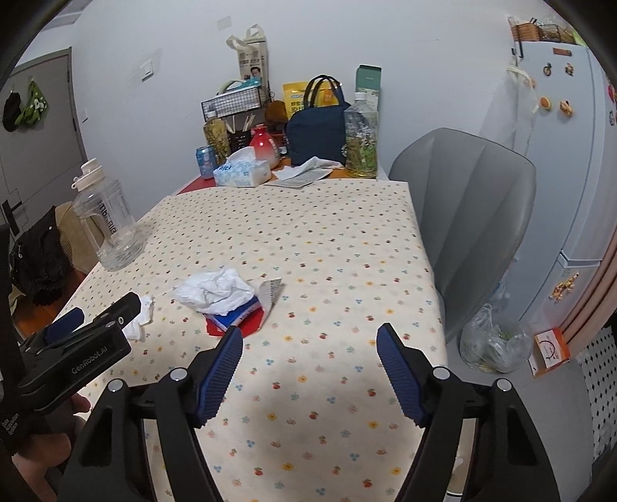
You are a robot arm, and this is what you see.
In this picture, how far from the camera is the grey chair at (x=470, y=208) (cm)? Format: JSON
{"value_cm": 51.2}
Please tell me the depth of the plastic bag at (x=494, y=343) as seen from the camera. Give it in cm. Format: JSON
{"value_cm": 71.4}
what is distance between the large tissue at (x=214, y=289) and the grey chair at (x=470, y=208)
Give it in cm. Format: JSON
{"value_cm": 62.4}
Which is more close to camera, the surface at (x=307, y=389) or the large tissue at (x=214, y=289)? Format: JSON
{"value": "surface at (x=307, y=389)"}
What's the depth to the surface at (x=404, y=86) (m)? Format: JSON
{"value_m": 0.701}
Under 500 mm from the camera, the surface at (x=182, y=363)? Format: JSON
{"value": true}
